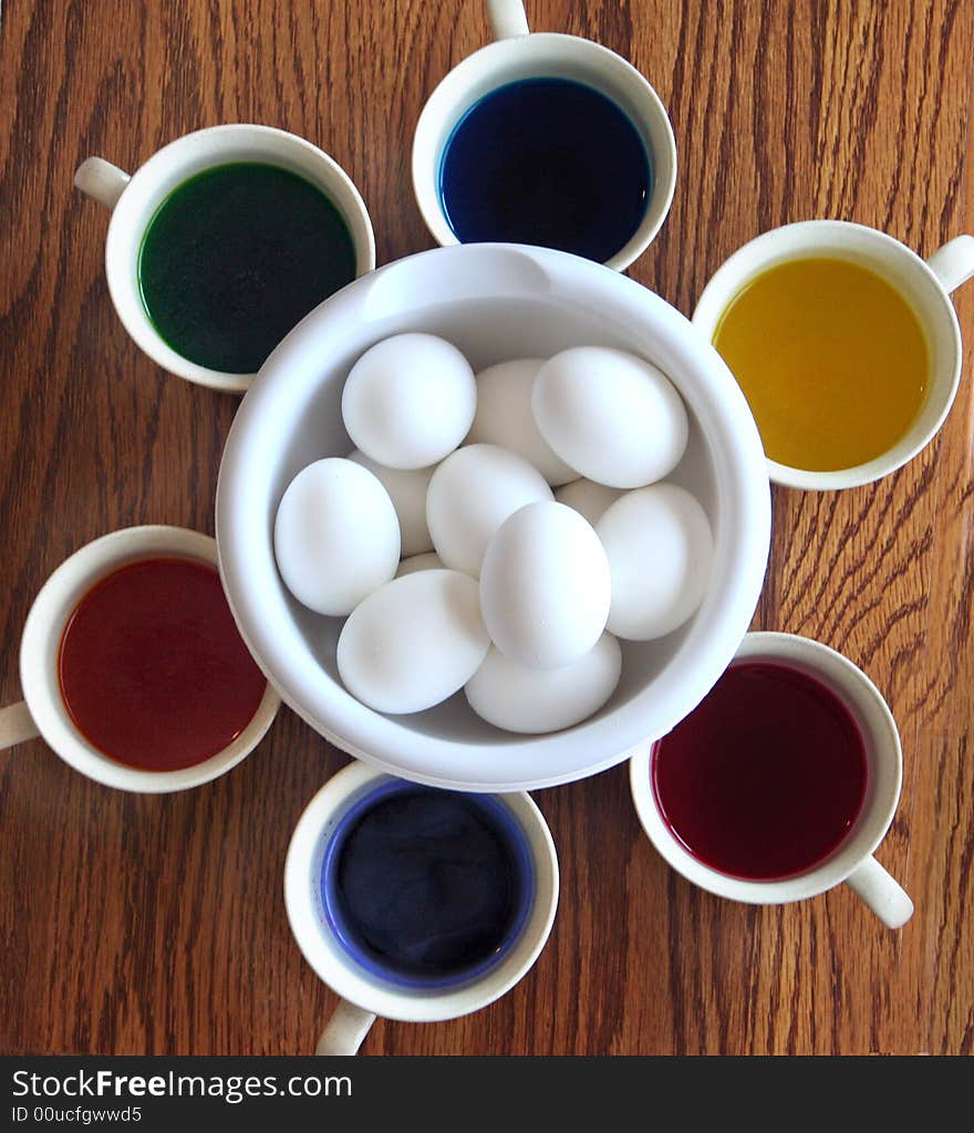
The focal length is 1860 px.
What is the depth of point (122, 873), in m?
0.705
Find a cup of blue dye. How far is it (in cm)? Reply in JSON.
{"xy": [416, 898], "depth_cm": 70.1}
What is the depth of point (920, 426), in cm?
67.9
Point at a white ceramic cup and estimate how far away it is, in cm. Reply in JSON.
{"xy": [173, 175], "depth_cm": 68.9}
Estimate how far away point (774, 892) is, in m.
0.679
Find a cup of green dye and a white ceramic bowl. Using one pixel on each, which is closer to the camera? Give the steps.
Cup of green dye: at (227, 246), depth ≈ 70.3 cm
White ceramic bowl: at (489, 334), depth ≈ 63.7 cm
Compare the depths: 63.7 < 70.3
Closer: white ceramic bowl
